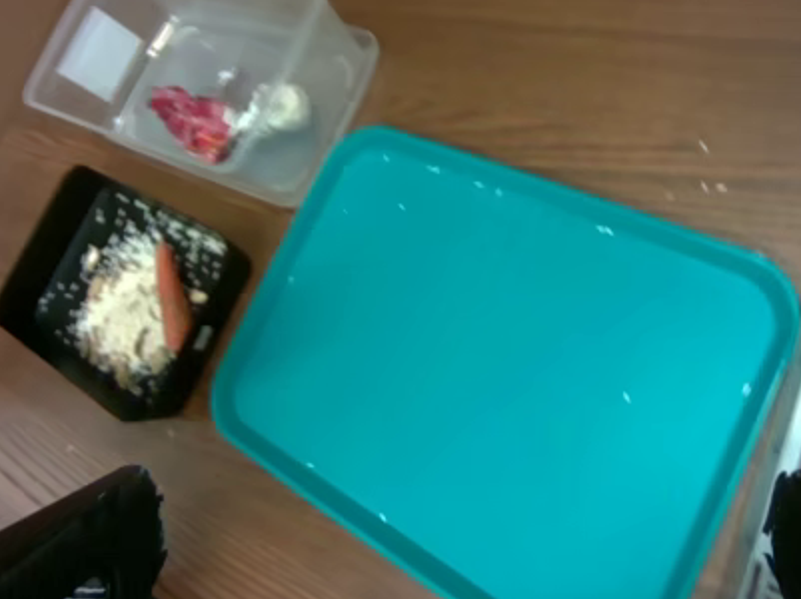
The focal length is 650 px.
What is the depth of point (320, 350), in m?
0.553
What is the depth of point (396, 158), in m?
0.583
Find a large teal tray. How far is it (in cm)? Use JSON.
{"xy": [496, 382], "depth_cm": 48.8}
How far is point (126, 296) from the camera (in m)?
0.658
